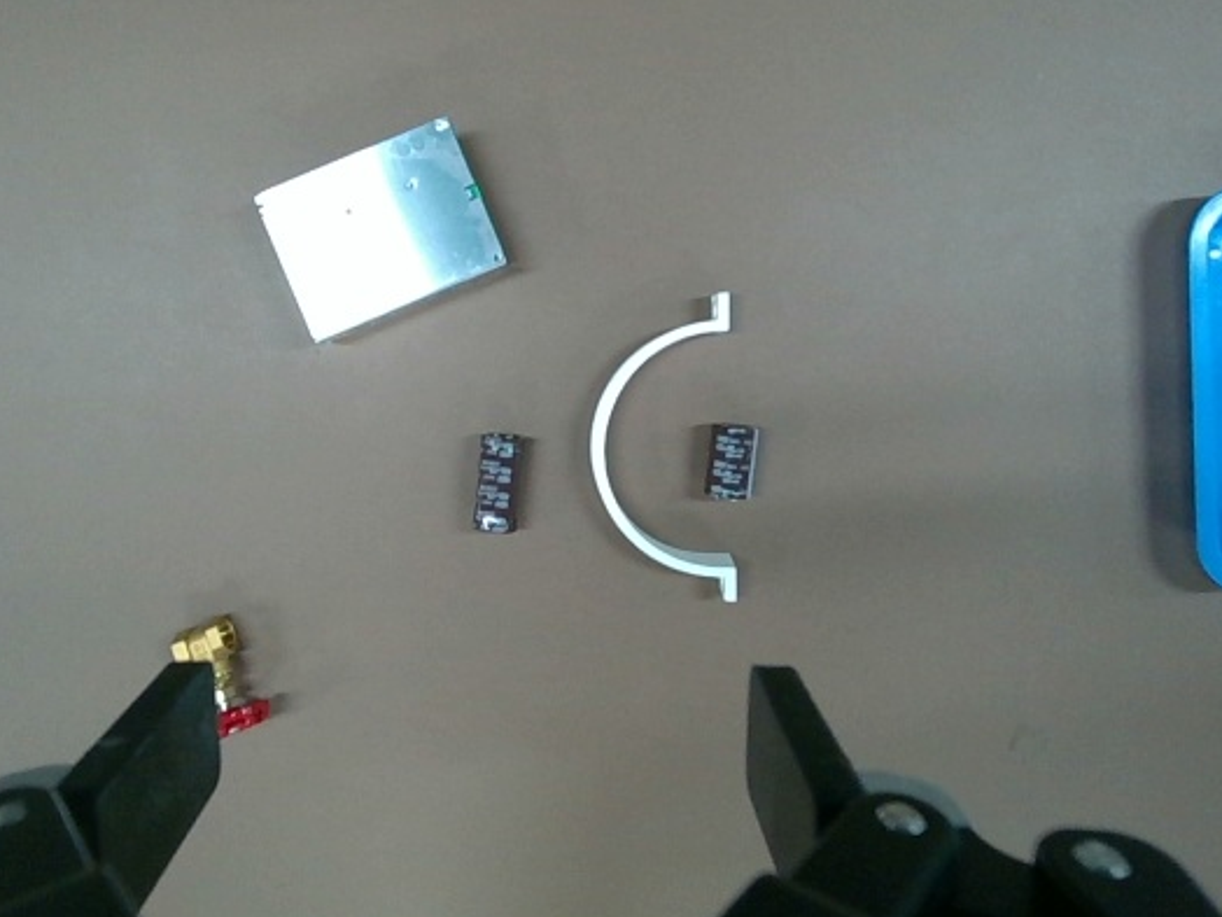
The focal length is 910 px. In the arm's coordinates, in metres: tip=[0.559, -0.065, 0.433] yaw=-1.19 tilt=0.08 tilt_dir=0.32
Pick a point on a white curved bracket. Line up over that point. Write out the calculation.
White curved bracket: pixel (705, 563)
Going straight down, the gripper lands at: (522, 467)
Offset right in the picture ~ 0.118 m
Offset up in the picture ~ -0.066 m
Picture right, in the arm's axes = (cos(yaw), sin(yaw)) = (cos(-1.19), sin(-1.19)) = (0.372, -0.928)
Picture up, in the arm's axes = (-sin(yaw), cos(yaw)) = (0.928, 0.372)
Move = offset right * picture right + offset up * picture up = 0.118 * (0.372, -0.928) + (-0.066) * (0.928, 0.372) = (-0.017, -0.134) m
New position = tip + move = (0.559, -0.065) + (-0.017, -0.134) = (0.542, -0.199) m
Distance to move = sqrt((-0.017)**2 + (-0.134)**2) = 0.135 m
Lined up before moving (within 0.02 m)? 0.135 >= 0.02, so no
